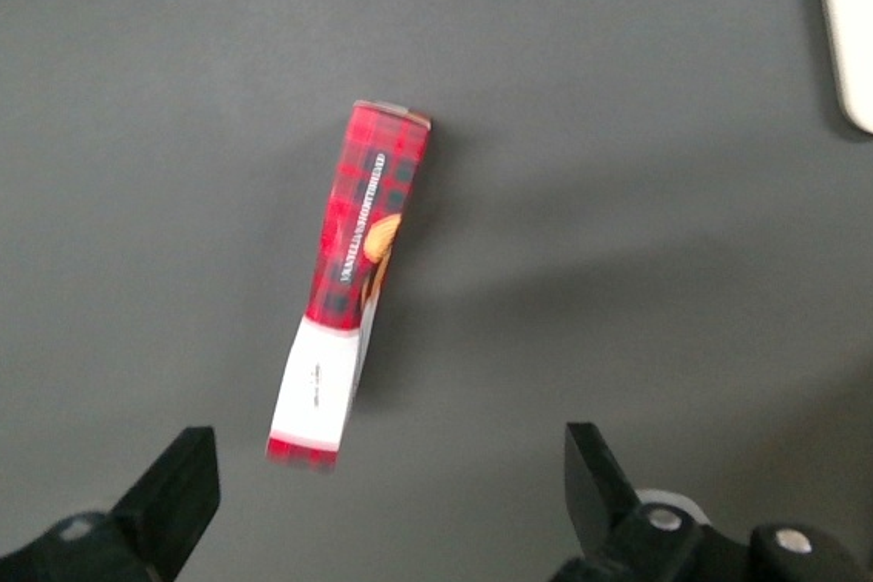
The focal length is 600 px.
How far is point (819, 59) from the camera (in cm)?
39.7
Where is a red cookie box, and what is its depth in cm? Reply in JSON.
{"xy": [348, 277], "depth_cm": 31.7}
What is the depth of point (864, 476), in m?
0.467
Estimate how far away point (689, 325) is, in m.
0.436
